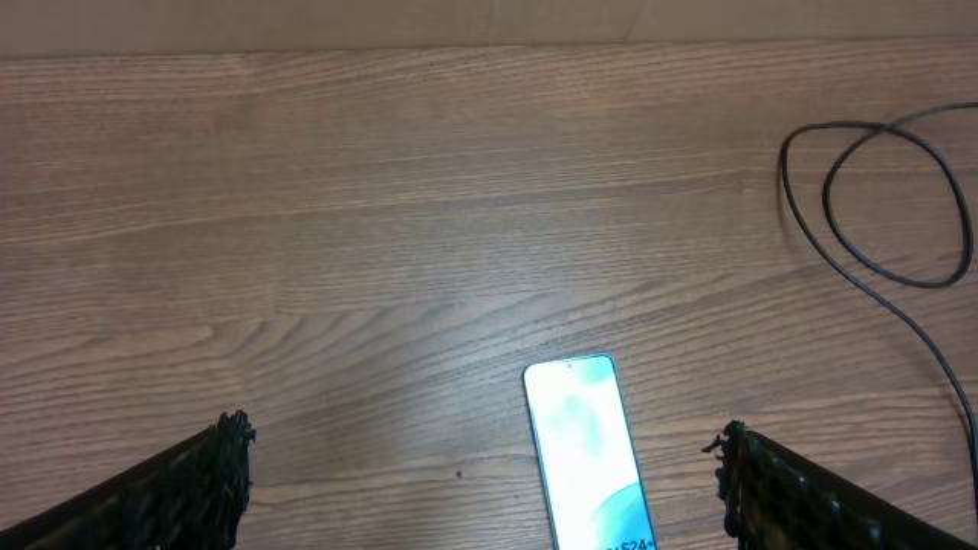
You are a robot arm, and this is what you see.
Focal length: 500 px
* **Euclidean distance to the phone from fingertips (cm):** 31.4
